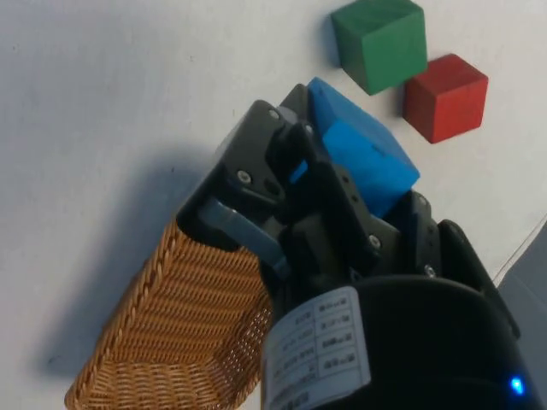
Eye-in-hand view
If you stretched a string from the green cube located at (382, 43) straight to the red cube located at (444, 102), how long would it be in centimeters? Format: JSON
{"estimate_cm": 8.9}

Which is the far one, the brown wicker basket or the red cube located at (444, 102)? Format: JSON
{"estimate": "brown wicker basket"}

